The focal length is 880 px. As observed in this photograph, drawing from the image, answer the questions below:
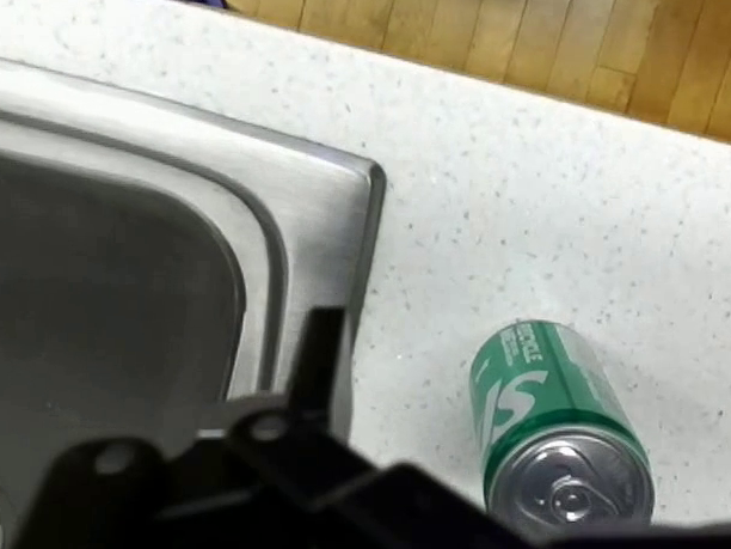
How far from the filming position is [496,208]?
375mm

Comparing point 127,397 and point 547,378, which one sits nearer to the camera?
point 547,378

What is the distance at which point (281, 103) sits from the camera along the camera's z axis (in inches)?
14.28

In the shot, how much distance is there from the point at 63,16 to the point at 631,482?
0.281 meters

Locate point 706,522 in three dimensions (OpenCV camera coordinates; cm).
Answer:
(16.5, 12.0, 41.8)

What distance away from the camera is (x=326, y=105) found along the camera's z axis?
1.189 feet

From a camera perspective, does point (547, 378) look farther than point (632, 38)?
No

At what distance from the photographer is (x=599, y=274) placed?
38.2cm

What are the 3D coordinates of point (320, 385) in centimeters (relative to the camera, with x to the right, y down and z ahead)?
(-0.6, 1.6, 13.1)

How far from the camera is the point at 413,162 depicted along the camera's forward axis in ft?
1.210

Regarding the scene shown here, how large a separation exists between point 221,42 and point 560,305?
18.4cm

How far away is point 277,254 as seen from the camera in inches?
14.88

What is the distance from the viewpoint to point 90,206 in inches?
15.34

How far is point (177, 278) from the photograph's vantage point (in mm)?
396

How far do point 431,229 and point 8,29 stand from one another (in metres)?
0.190

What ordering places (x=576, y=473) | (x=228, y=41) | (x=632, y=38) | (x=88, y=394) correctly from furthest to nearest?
(x=632, y=38) > (x=88, y=394) > (x=228, y=41) > (x=576, y=473)

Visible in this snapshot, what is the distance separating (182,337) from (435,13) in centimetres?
89.6

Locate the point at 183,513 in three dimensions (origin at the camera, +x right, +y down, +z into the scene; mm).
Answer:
(-23, 30, 114)

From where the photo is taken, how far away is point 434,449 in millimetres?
411

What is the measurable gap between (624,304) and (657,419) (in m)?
0.059

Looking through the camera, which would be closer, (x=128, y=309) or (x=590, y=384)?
(x=590, y=384)

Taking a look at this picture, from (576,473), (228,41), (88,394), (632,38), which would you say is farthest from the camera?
(632,38)

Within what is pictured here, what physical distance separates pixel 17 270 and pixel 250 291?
0.107m
